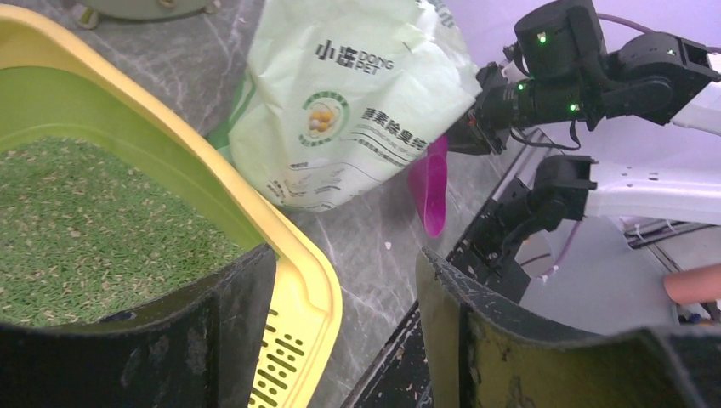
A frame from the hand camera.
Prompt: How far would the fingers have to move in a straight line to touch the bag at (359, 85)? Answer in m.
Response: The gap from the gripper tips to the bag at (359, 85) is around 0.171 m.

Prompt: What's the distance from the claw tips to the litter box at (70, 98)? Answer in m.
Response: The distance separating the litter box at (70, 98) from the fingertips is 0.311 m.

